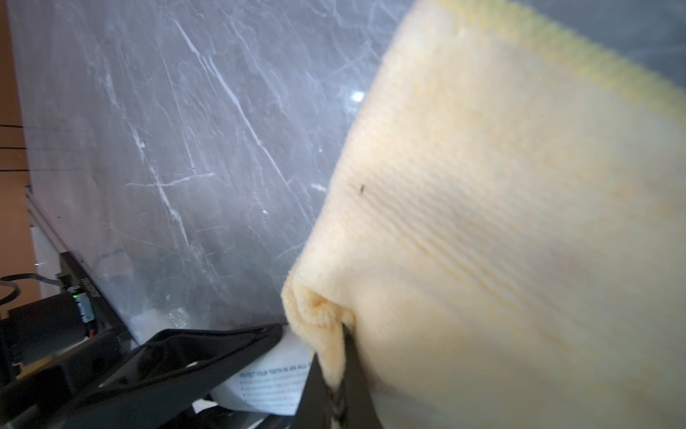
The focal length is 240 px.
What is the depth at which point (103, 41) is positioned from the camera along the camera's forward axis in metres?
0.202

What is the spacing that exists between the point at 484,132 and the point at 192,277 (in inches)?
7.94

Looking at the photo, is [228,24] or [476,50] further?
[228,24]

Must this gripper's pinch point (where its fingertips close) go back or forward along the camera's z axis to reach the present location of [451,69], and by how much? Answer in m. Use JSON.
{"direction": "back", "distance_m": 0.031}

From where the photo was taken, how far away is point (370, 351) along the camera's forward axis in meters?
0.085

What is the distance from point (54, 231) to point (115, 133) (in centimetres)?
31.8

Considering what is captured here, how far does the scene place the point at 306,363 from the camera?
0.356 ft

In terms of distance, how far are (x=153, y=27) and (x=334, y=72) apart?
0.488 ft

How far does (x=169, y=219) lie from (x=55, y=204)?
338 millimetres

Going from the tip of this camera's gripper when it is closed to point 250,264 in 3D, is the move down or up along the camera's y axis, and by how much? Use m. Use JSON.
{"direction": "up", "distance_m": 0.020}

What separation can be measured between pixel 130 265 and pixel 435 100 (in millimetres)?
302

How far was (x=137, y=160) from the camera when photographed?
201mm

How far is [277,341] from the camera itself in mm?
125

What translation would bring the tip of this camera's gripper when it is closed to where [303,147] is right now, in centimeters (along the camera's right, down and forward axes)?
(-1.6, -7.8, 1.8)

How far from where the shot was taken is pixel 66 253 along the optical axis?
35.5 cm

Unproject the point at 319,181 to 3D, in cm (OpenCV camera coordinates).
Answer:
(-0.8, -1.2, 11.2)

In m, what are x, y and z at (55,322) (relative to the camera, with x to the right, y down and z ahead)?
(-0.325, 0.123, 0.279)

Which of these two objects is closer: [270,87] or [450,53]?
[450,53]

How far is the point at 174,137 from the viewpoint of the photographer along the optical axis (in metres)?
0.167

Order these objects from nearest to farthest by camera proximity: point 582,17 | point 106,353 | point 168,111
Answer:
point 582,17, point 106,353, point 168,111

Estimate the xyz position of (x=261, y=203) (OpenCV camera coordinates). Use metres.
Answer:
(-0.041, -0.003, 0.133)

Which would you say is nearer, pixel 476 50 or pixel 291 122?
pixel 476 50

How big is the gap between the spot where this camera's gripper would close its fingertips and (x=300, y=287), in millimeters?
26

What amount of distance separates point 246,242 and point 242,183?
3.3 cm

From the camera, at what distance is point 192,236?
174 mm

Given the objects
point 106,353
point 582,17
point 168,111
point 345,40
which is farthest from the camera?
point 168,111

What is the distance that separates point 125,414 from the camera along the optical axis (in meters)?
0.089
